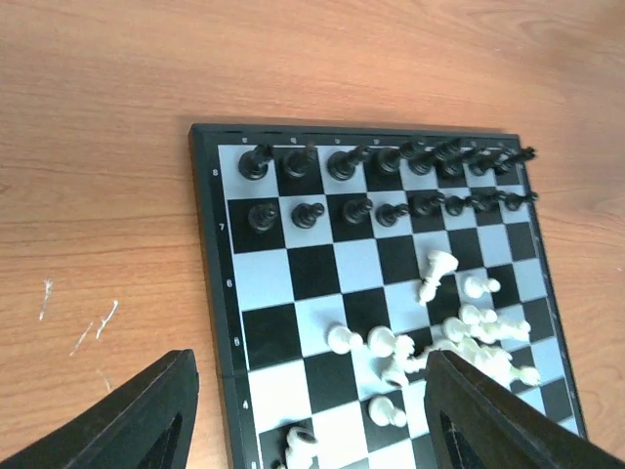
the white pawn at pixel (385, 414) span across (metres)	0.015
